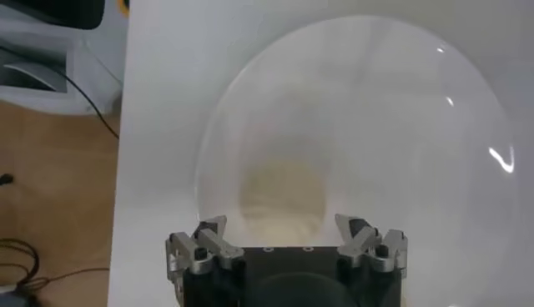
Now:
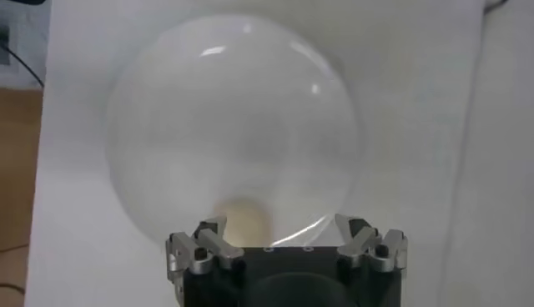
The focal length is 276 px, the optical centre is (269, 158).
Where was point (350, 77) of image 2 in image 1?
[499, 86]
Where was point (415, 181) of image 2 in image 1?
out of view
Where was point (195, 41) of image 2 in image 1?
[308, 53]
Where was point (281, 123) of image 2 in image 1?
[414, 154]
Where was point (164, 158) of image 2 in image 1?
[268, 207]
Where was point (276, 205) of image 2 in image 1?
[409, 263]
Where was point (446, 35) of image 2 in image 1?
out of view
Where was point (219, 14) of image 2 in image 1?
[330, 16]
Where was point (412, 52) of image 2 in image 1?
out of view
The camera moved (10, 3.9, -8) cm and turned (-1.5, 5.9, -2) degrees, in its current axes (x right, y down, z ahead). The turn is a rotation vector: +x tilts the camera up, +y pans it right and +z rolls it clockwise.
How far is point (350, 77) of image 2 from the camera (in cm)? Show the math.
Same point in image 1: (499, 86)
Lens distortion: small
With the camera's turn undone = (499, 86) rotated by (1.5, -5.9, 2) degrees = (458, 91)
Shift in x = 458 - 350 = 108 px
Pixels from centre = 458 - 269 = 189 px
Depth = (focal length · move right - pixels from centre · move ahead) / shift = (276 · 10 - 189 · (-8)) / 108 = (2760 - (-1512)) / 108 = 4272 / 108 = 39.6 cm
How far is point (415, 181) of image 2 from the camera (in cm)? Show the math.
Same point in image 1: out of view, so can't triangulate
Depth by eye ≈ 42.7 cm
